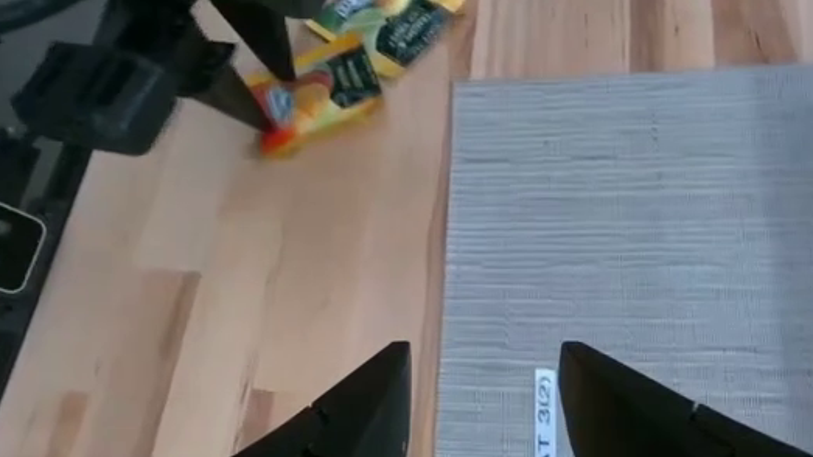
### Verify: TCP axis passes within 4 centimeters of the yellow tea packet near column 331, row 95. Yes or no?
No

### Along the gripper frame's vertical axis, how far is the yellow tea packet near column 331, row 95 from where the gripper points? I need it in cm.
5.0 centimeters up

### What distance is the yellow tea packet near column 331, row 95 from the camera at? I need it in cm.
29.2 centimeters

